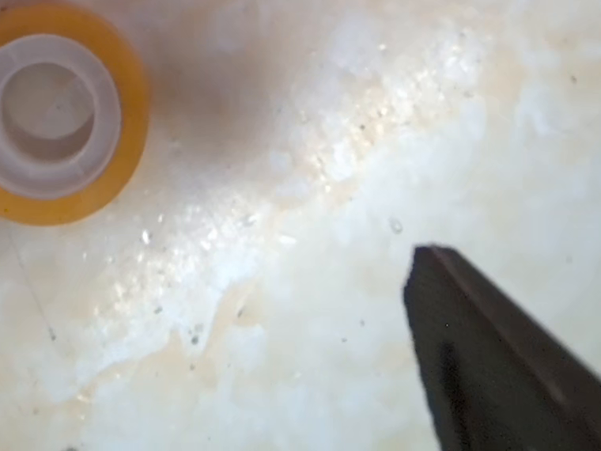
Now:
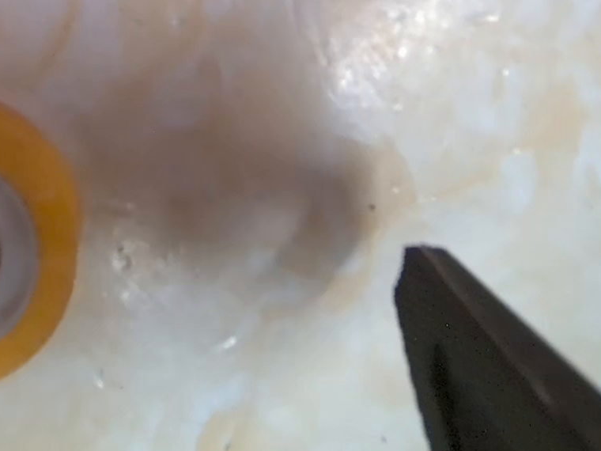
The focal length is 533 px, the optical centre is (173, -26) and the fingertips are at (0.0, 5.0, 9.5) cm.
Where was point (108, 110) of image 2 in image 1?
[176, 31]
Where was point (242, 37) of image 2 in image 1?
out of view
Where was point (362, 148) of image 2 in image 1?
[356, 78]
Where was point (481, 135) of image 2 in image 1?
[446, 80]
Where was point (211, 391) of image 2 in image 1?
[232, 262]
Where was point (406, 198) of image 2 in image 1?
[388, 122]
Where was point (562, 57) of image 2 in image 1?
[507, 28]
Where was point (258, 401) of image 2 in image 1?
[267, 276]
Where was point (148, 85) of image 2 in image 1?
[206, 16]
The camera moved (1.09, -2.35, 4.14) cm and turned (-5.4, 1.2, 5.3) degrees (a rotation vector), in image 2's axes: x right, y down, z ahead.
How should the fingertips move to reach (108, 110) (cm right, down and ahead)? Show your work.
Match in image 1: (176, 31)
Lens distortion: small
Corrected for the turn = (176, 31) rotated by (5.4, -1.2, -5.3) degrees = (168, -19)
Disparity in y = -19 − 110 = -129 px
Pixels from centre = -19 − (-26) = 7 px
Depth = (focal length × move down − pixels from centre × move ahead) / disparity = (533 × (-2.35) − 7 × 4.14) / (-129) = (-1252.55 − 28.98) / (-129) = -1281.53 / (-129) = 9.9 cm
Right of the camera = (x − centre x) × depth / focal length = (108 − 173) × 9.9 / 533 = -1.2 cm
Down from the camera = (y − centre y) × depth / focal length = (110 − (-26)) × 9.9 / 533 = 2.5 cm
From the fingertips = (right, down, depth) − fingertips = (-1.2, 2.5, 9.9) − (0.0, 5.0, 9.5) = (-1.2, -2.5, 0.4) cm
Is that point where the fingertips would close? no
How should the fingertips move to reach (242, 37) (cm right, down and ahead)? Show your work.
Match in image 1: out of view, so can't triangulate
Estimated depth ≈ 10.1 cm
Right of the camera = (x − centre x) × depth / focal length = (242 − 173) × 10.1 / 533 = 1.3 cm
Down from the camera = (y − centre y) × depth / focal length = (37 − (-26)) × 10.1 / 533 = 1.2 cm
From the fingertips = (right, down, depth) − fingertips = (1.3, 1.2, 10.1) − (0.0, 5.0, 9.5) = (1.3, -3.8, 0.6) cm
Is that point where the fingertips would close? no
